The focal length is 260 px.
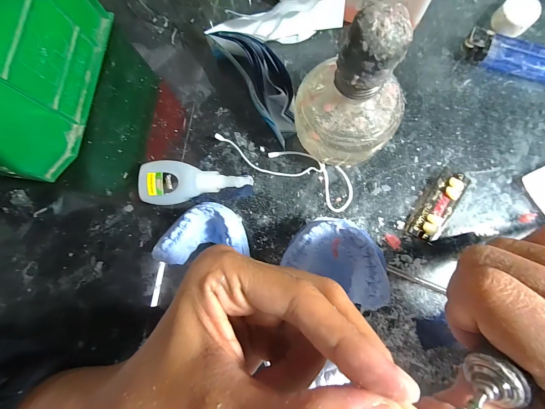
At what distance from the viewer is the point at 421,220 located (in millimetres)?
196

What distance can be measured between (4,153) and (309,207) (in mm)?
218

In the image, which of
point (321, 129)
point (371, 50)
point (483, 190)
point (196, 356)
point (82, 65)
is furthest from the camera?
point (82, 65)

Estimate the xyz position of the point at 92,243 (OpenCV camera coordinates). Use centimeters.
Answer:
(-15.2, 3.3, 21.7)

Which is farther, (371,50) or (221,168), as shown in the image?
(221,168)

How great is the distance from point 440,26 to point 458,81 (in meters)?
0.057

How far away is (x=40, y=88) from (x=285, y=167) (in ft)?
0.645

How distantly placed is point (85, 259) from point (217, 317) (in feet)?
0.590

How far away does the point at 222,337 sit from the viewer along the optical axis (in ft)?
0.316

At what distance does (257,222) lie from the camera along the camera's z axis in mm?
211

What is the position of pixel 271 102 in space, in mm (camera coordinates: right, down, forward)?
(-1, -84, 209)

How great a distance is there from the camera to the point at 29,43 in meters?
0.182

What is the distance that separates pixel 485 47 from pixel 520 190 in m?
0.119

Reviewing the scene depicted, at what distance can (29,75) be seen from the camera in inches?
7.26

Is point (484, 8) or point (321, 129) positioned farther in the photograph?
point (484, 8)

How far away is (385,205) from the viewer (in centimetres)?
20.7

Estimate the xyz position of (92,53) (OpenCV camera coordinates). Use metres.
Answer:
(-0.165, -0.139, 0.236)

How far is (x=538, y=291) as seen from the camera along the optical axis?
0.084 m

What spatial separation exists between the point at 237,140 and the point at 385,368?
19.3 cm

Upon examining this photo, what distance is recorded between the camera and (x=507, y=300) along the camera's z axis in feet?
0.262

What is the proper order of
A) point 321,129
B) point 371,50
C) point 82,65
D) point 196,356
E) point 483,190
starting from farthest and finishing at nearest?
1. point 82,65
2. point 483,190
3. point 321,129
4. point 371,50
5. point 196,356

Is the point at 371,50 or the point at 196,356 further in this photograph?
the point at 371,50

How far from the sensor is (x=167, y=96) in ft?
0.783
